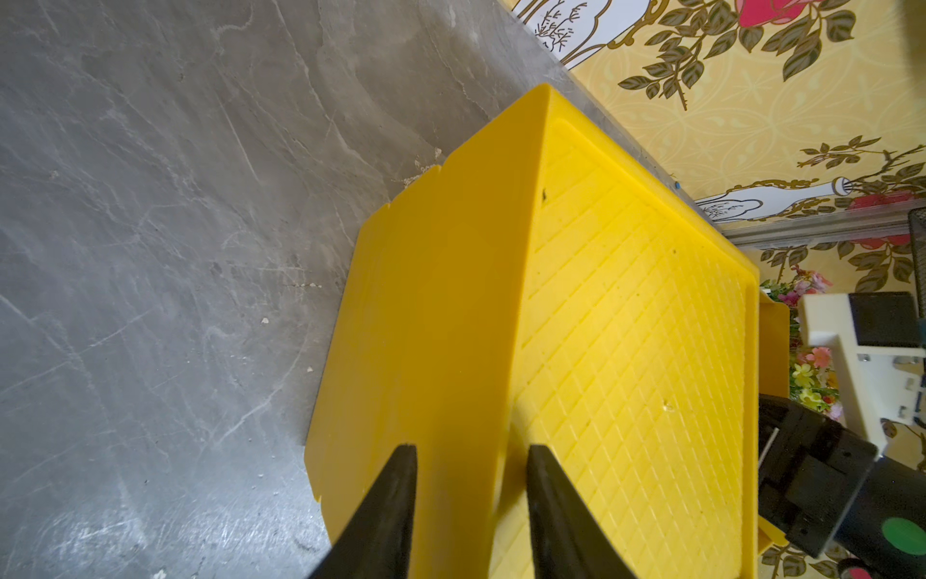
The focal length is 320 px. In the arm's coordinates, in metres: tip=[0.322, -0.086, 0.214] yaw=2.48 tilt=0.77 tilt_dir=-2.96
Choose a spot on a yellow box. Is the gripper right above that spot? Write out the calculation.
Yellow box: at (551, 306)
Spot straight below the gripper: (465, 464)
Gap right in the picture ≈ 0.027 m
Gap up in the picture ≈ 0.043 m
Picture right, in the arm's axes = (cos(yaw), sin(yaw)) = (cos(2.48), sin(2.48)) = (-0.789, 0.614)
Picture up, in the arm's axes = (-sin(yaw), cos(yaw)) = (-0.614, -0.789)
Move = gap right × picture right + gap up × picture up = 0.027 × (-0.789, 0.614) + 0.043 × (-0.614, -0.789) = (-0.048, -0.017) m
Target = tip + move = (0.322, -0.086) + (-0.048, -0.017) = (0.274, -0.103) m
Distance to move = √((-0.048)² + (-0.017)²) = 0.051 m
Lined up (within 0.02 m)? 0.051 ≥ 0.02, so no
